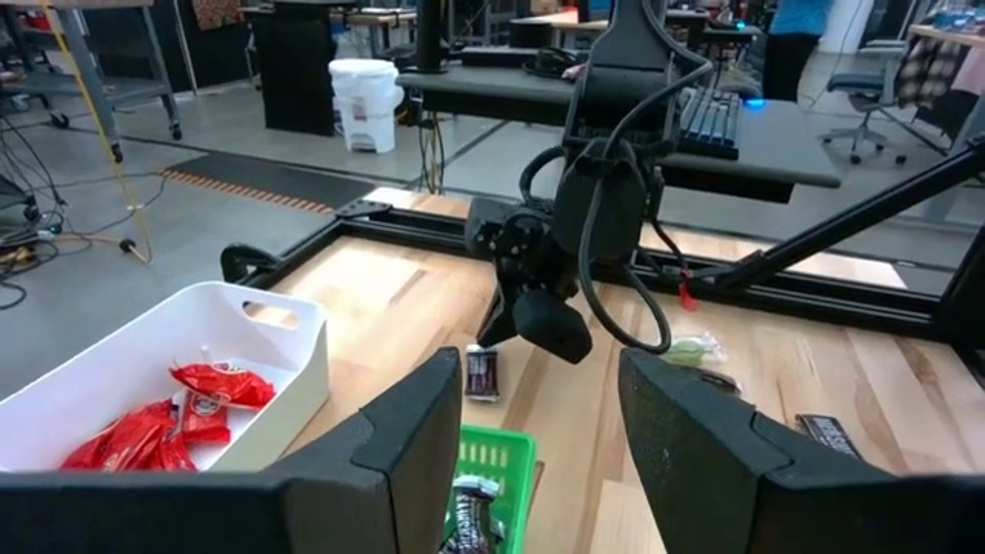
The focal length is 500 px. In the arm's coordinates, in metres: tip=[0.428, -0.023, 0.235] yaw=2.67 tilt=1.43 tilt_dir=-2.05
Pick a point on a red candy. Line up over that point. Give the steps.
Red candy: at (231, 385)
Spot straight below the gripper: below the image
Gap right in the image ≈ -0.212 m
Gap up in the image ≈ 0.222 m
Image right, in the arm's axes = (cos(yaw), sin(yaw)) = (cos(2.67), sin(2.67)) = (-0.891, 0.454)
Image up, in the arm's axes = (-sin(yaw), cos(yaw)) = (-0.454, -0.891)
Move = gap right · image right + gap up · image up = -0.212 · (-0.891, 0.454) + 0.222 · (-0.454, -0.891) = (0.088, -0.294) m
New position = tip + move = (0.428, -0.023) + (0.088, -0.294) = (0.516, -0.317) m
Distance to move = √(0.088² + (-0.294)²) = 0.307 m
Already lined up (within 0.02 m)? 0.307 ≥ 0.02, so no
